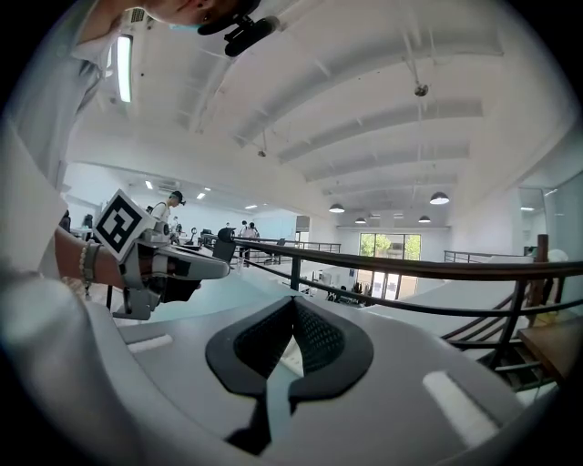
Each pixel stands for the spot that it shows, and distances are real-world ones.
A straight line from point [241, 203] to point [309, 185] would be 311 cm long.
Along the camera's viewing axis, point [353, 142] is 333 cm out.
The scene depth at point [370, 143] is 319 cm.
The real-world distance between point [353, 142] and point [370, 143] is approximately 47 cm.
The distance between the lens and point [333, 206] is 459 cm.
The camera sees point [365, 238] at a depth of 636 cm.
From where the picture was taken, point [241, 203] is about 591 cm away.
